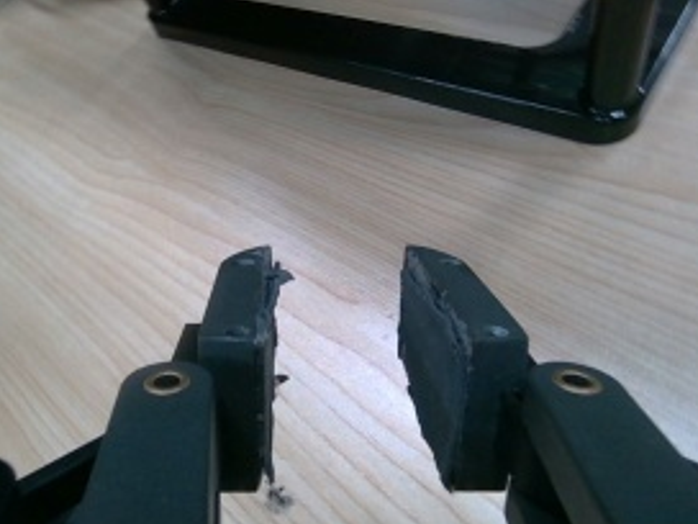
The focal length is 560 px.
point column 470, row 255 depth (from camera) (cm): 20.4
point column 224, row 106 depth value (cm): 27.9
farther object (point column 160, row 134 | point column 486, row 360): point column 160, row 134
depth at point column 316, row 245 (cm): 22.2
